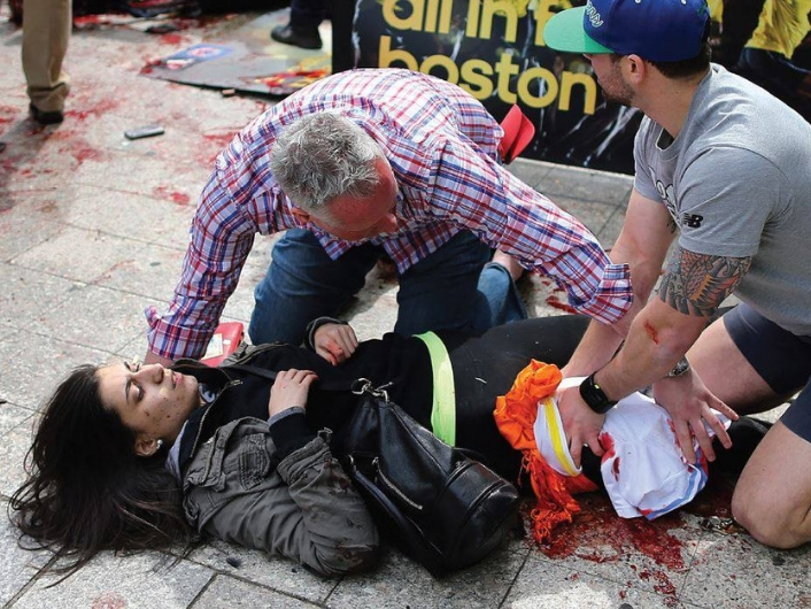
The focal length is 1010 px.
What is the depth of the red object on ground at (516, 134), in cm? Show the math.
Endpoints: (513, 104), (513, 160)
Physical size ~ 21.8 cm
Size in pixels = 160 - 104 = 56 px
Distance from the camera = focal length * physical size / size in pixels = 1010 * 21.8 / 56 = 393.2 cm
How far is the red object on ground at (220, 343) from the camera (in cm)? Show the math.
Endpoints: (236, 320), (213, 366)
Physical size ~ 18.6 cm
Size in pixels = sqrt((236 - 213)**2 + (366 - 320)**2) = 51 px
Distance from the camera = focal length * physical size / size in pixels = 1010 * 18.6 / 51 = 368.4 cm
